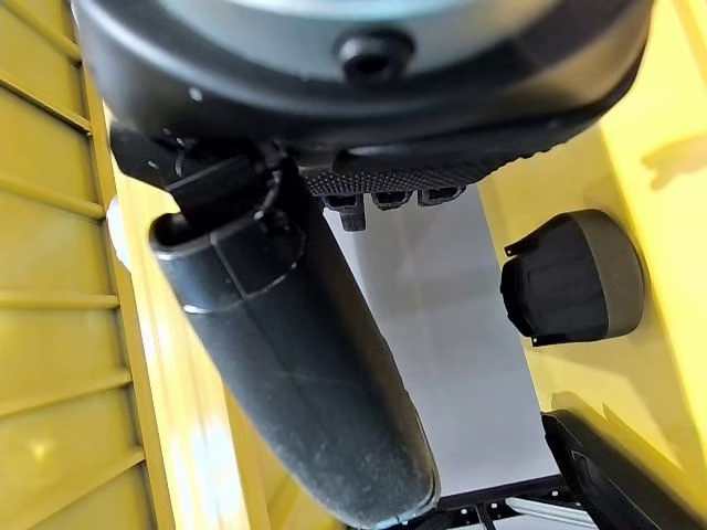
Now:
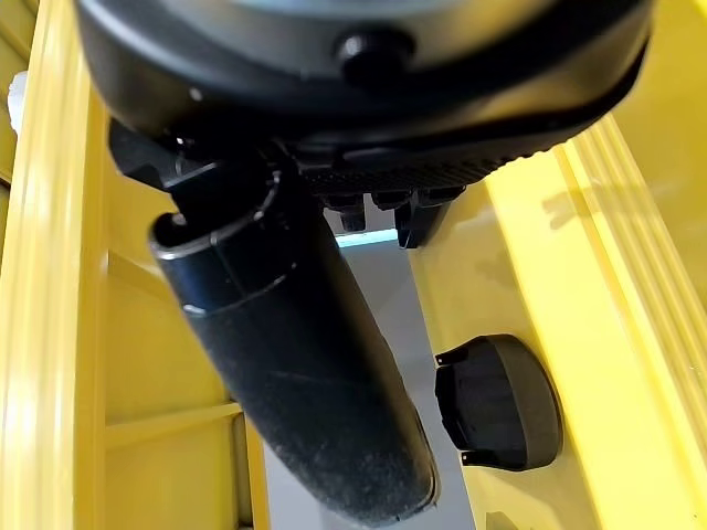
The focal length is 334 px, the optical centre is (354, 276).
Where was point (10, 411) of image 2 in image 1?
[146, 284]
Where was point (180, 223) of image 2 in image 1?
on the gripper
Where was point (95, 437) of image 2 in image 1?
hidden
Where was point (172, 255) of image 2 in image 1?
on the gripper
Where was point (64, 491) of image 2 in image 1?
hidden
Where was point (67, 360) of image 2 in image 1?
hidden
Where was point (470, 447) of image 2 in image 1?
[537, 333]
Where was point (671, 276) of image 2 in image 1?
out of view
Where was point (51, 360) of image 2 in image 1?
hidden
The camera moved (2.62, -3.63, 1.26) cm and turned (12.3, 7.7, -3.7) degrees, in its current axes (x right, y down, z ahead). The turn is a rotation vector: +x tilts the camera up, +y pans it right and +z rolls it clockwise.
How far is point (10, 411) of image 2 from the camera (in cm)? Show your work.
Same point in image 1: (146, 284)
Lens distortion: small
Corrected for the turn = (146, 284) rotated by (-12.3, -7.7, 3.7) degrees = (68, 345)
Disparity in y = 345 - 411 = -66 px
Pixels from centre = 345 - 276 = 69 px
Depth = (focal length * move down - pixels from centre * move ahead) / disparity = (334 * (-3.63) - 69 * 1.26) / (-66) = (-1212.42 - 86.94) / (-66) = -1299.36 / (-66) = 19.7 cm
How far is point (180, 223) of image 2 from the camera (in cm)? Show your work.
Same point in image 1: it moves with the camera, so can't triangulate
Depth ≈ 5.8 cm
